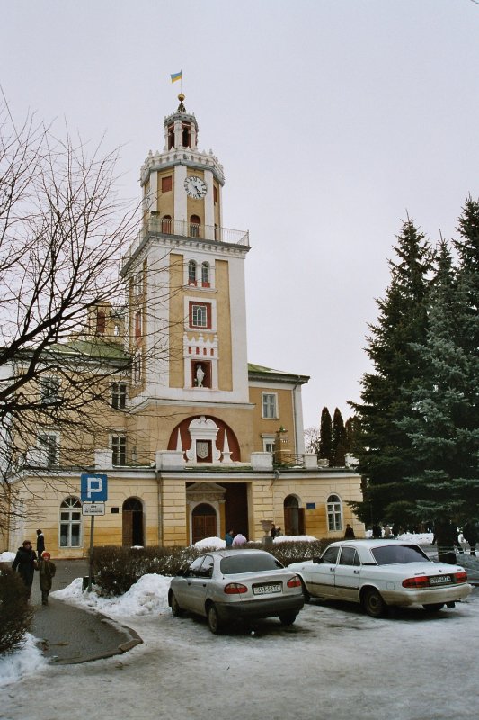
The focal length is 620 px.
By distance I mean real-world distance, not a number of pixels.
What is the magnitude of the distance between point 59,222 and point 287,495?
97.5 ft

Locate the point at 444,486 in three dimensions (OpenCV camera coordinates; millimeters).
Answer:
(6530, 4024, 19797)

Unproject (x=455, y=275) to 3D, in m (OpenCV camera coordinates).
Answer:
(8.28, -3.23, 23.86)

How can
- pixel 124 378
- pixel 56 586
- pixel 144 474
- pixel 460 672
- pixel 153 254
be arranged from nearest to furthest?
1. pixel 460 672
2. pixel 124 378
3. pixel 56 586
4. pixel 144 474
5. pixel 153 254

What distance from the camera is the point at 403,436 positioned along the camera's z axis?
24328 mm

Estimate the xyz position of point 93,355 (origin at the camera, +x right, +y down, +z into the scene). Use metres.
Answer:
(-2.30, -0.06, 9.75)

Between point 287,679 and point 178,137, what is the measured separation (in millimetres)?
42269

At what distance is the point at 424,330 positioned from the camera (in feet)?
82.7

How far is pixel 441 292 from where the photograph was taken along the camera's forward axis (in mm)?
22625

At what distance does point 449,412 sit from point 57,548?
20.4 m

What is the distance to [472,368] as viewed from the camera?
67.2ft

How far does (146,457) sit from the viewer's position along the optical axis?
12.0m

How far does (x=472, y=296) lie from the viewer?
2198cm

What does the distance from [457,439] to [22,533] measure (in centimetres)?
2181

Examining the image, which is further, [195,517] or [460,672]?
[195,517]

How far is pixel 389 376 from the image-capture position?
992 inches

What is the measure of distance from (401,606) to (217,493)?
81.7 ft

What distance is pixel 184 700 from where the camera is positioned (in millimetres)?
7035

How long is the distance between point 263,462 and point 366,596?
23.9 metres

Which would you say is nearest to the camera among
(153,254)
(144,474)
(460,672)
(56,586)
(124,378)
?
(460,672)

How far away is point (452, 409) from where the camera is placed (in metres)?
20.7

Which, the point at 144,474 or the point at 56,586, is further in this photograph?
the point at 144,474
